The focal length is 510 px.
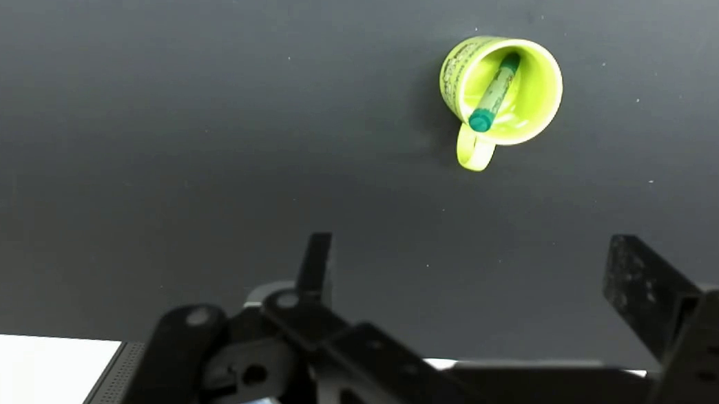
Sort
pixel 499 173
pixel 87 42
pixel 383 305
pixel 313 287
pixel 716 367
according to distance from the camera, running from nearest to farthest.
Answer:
pixel 716 367 → pixel 313 287 → pixel 87 42 → pixel 499 173 → pixel 383 305

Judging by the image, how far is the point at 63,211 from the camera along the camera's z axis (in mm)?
532

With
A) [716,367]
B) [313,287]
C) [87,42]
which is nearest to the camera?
[716,367]

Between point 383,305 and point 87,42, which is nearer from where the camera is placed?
point 87,42

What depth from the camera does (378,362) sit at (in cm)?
8.9

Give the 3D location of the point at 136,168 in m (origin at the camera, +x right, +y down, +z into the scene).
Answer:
(-0.225, -0.034, 0.518)

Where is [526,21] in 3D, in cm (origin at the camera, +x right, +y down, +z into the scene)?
(16.2, -17.6, 48.3)

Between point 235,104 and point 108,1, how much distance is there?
141 millimetres

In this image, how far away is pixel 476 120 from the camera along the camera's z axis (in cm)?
40.5

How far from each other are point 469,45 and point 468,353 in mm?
373

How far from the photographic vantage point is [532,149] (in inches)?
20.82

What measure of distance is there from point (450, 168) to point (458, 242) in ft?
0.29

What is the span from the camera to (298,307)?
114 millimetres

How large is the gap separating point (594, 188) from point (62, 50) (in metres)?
0.55

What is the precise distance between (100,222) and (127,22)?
206 millimetres

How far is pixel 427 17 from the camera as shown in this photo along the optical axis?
0.48 metres

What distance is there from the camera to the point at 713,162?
0.54m

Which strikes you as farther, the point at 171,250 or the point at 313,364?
the point at 171,250

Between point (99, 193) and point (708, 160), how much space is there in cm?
65.0

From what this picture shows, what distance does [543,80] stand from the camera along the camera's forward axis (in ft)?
1.42

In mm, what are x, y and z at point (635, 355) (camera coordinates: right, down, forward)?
(353, 197, 638)

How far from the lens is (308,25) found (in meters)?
0.48

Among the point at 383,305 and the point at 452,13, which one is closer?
the point at 452,13
